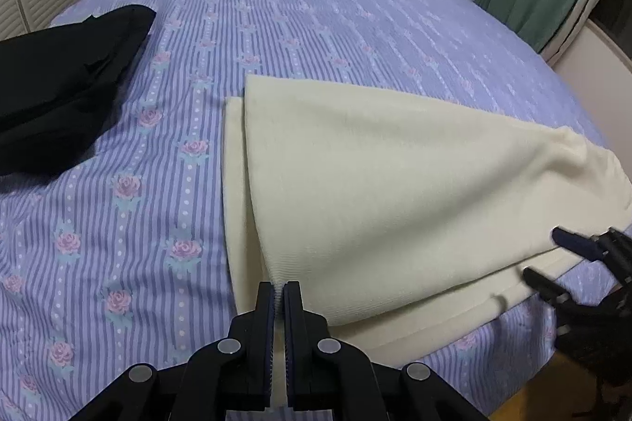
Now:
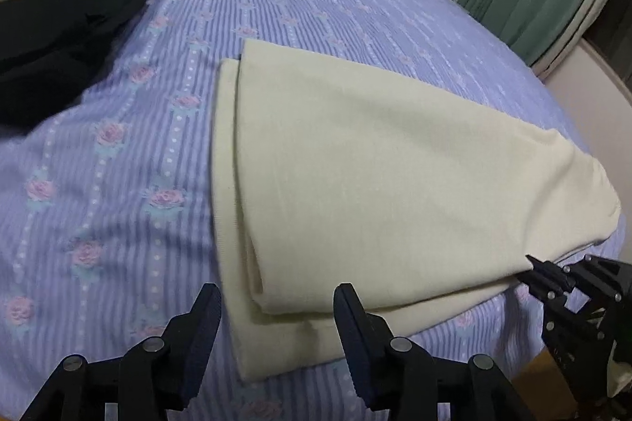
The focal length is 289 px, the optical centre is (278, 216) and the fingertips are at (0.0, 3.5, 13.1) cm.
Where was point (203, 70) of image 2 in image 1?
[209, 110]
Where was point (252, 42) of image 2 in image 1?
[254, 77]
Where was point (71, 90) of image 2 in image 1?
[83, 141]
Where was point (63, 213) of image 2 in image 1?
[92, 264]
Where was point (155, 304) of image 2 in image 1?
[183, 346]
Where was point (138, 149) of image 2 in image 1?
[155, 201]
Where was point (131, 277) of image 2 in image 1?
[160, 322]
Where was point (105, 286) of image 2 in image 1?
[137, 330]
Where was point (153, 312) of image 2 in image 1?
[182, 352]
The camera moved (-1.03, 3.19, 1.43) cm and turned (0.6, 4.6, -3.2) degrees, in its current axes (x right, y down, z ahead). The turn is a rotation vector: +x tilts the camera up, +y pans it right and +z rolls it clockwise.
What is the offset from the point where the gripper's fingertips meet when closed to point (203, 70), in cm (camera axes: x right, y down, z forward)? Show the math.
In image 1: (209, 110)
Lens distortion: too large to triangulate
Depth by eye ≈ 22.4 cm
Right of the camera ≈ -6.7 cm
Down from the camera ≈ -12.9 cm
Offset = (right, down, depth) - fingertips = (-6.7, -12.9, 22.4) - (0.0, 3.5, 13.1) = (-6.7, -16.4, 9.3) cm
Would the fingertips close on that exact spot? no
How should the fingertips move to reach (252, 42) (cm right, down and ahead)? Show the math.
In image 1: (254, 77)
Lens distortion: too large to triangulate
Depth by eye ≈ 22.4 cm
Right of the camera ≈ -2.4 cm
Down from the camera ≈ -15.7 cm
Offset = (right, down, depth) - fingertips = (-2.4, -15.7, 22.4) - (0.0, 3.5, 13.1) = (-2.4, -19.2, 9.3) cm
Would the fingertips close on that exact spot? no
